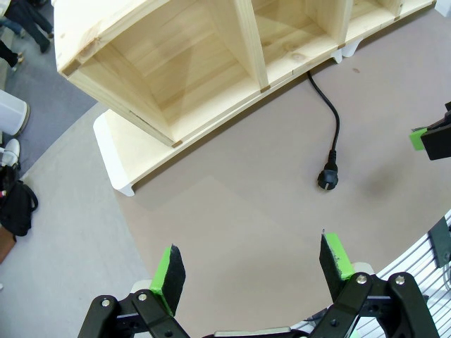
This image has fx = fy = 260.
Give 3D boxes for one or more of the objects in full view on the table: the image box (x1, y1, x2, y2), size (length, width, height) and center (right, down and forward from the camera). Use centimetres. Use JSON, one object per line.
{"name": "black power plug", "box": [317, 150, 338, 190], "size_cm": [7.0, 3.3, 4.6], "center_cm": [18.8, 0.4, 42.7]}

